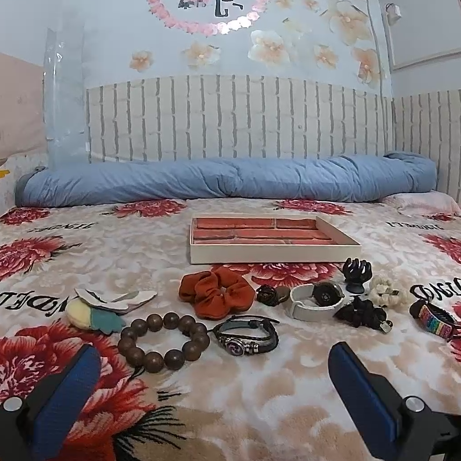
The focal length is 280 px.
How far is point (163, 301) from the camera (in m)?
0.366
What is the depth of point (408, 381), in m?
0.192
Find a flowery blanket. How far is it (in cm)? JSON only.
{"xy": [226, 459], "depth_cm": 15.1}
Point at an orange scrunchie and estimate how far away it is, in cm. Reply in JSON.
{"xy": [199, 289], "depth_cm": 33.6}
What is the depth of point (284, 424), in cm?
17.5
